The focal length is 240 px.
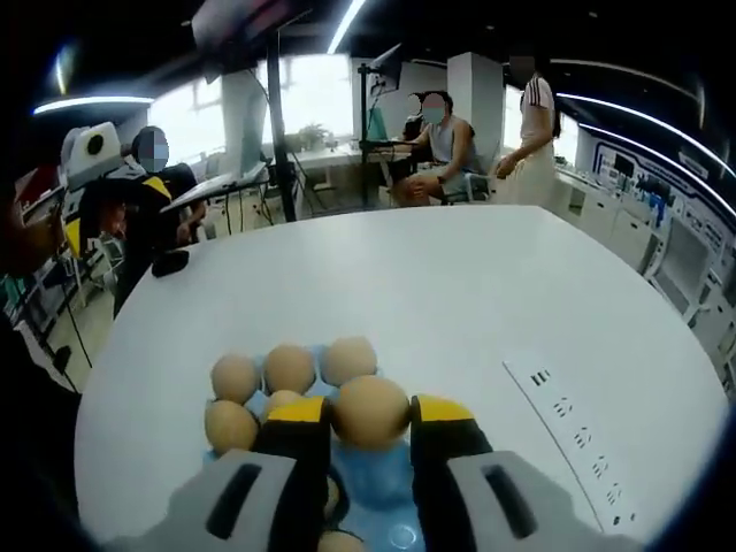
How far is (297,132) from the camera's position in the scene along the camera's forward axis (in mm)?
2346

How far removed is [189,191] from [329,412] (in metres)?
0.82

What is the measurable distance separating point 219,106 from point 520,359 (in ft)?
16.49

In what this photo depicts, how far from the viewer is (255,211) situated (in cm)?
291.1

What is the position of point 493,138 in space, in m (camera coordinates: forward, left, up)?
(3.251, -2.131, 2.524)

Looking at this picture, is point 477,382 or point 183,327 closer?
point 477,382

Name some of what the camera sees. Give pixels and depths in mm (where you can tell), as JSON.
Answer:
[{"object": "brown egg", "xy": [369, 412], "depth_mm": 95}, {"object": "white power strip", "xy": [567, 435]}, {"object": "blue egg tray", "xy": [386, 480], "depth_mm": 110}]

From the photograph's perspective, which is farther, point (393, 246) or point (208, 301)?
point (393, 246)

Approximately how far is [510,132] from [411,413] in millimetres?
5715

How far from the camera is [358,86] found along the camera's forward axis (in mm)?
3225

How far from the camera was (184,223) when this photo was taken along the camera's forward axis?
85.7 cm

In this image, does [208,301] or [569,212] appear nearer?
[208,301]

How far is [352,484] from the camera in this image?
10.4 centimetres

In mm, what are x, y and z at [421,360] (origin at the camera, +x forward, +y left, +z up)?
(222, -48, -74)

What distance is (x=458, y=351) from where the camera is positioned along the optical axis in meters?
0.23

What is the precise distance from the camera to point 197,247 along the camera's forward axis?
1.479ft

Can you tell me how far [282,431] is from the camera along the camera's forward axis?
0.07m

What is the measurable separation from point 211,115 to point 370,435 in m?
5.00
